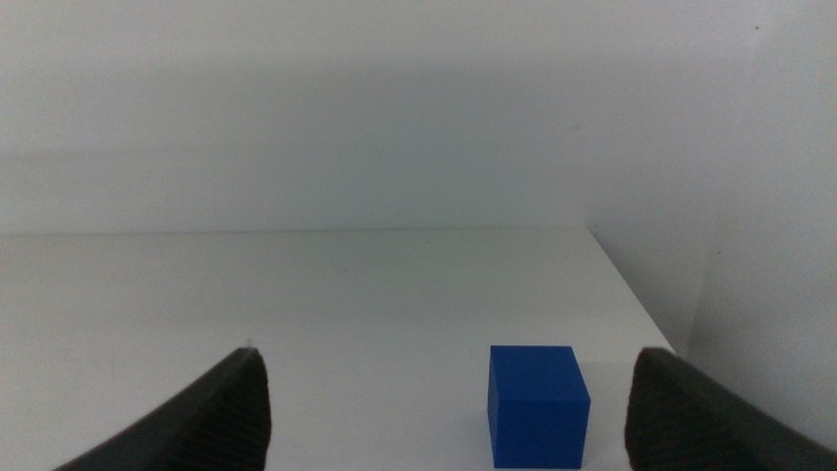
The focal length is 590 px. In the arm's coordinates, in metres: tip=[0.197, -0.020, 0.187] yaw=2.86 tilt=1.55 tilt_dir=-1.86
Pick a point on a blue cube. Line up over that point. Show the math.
Blue cube: at (539, 398)
Going straight down, the gripper lands: below the image
Gap right in the image ≈ 0.056 m
Gap up in the image ≈ 0.161 m
Image right, in the arm's axes = (cos(yaw), sin(yaw)) = (cos(2.86), sin(2.86)) = (-0.961, 0.278)
Image up, in the arm's axes = (-sin(yaw), cos(yaw)) = (-0.278, -0.961)
Move = gap right × image right + gap up × image up = 0.056 × (-0.961, 0.278) + 0.161 × (-0.278, -0.961) = (-0.099, -0.139) m
Goal = tip + move = (0.197, -0.020) + (-0.099, -0.139) = (0.098, -0.159) m
Distance to move = √((-0.099)² + (-0.139)²) = 0.171 m
Already lined up (within 0.02 m)? 0.171 ≥ 0.02, so no
